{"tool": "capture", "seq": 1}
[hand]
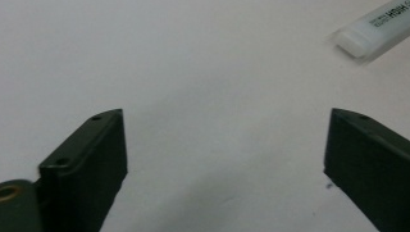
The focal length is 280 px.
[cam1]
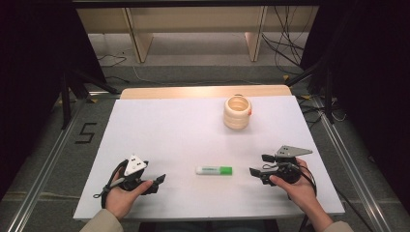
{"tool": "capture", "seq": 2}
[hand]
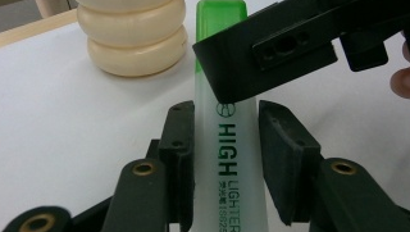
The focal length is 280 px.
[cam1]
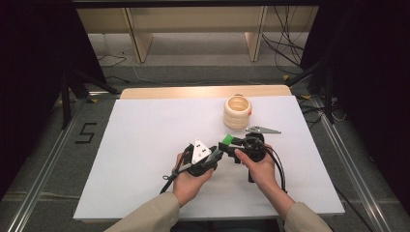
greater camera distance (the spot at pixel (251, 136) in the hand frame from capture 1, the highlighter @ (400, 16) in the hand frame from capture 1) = the highlighter @ (400, 16) in the hand frame from capture 1
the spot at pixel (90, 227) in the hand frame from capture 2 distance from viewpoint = 6.5 cm
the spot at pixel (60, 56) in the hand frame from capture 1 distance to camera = 18.6 cm
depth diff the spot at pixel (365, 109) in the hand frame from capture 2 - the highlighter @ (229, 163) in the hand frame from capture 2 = 15.6 cm
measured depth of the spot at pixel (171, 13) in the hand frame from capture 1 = 21.1 cm
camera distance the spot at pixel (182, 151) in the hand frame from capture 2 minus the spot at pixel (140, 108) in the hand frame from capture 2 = -17.0 cm
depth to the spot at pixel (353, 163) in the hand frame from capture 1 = 8.5 cm
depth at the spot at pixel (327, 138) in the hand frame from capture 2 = 21.4 cm
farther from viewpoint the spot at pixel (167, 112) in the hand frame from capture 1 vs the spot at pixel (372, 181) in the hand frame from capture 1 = the spot at pixel (167, 112) in the hand frame from capture 1
